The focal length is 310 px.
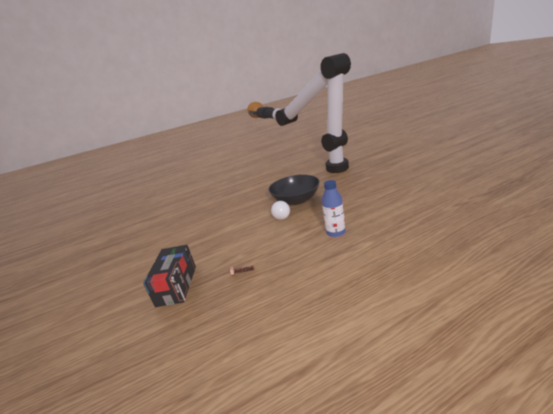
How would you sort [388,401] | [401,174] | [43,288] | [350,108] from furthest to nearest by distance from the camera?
[350,108] > [401,174] > [43,288] > [388,401]

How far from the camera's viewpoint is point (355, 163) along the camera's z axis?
1.22 m

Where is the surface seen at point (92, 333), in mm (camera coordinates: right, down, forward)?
(-388, 267, 643)

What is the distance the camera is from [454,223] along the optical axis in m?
0.75

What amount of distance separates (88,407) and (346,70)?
1.07 metres

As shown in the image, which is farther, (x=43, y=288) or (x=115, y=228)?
(x=115, y=228)

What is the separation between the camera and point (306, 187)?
1.06 metres

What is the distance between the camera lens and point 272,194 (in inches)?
38.12

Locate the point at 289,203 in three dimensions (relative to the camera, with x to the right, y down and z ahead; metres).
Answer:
(0.041, -0.010, 0.967)

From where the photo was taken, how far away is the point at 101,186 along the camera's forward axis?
1.61 meters

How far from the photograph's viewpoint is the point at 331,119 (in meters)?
1.09

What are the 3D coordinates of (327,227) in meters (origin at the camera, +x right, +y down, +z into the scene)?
(0.131, 0.053, 0.790)

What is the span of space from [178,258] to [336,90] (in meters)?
0.74

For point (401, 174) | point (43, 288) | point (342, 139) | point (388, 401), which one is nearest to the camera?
point (388, 401)

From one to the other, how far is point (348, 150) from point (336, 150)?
0.26 m

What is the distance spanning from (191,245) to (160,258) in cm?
17.0

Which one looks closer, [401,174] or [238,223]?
[238,223]

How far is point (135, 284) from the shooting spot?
77.0cm

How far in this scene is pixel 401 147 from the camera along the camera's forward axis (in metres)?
1.28

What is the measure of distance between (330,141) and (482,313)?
0.75 metres

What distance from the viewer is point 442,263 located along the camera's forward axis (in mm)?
632

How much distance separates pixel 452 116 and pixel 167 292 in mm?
1569

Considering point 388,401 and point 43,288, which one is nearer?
point 388,401
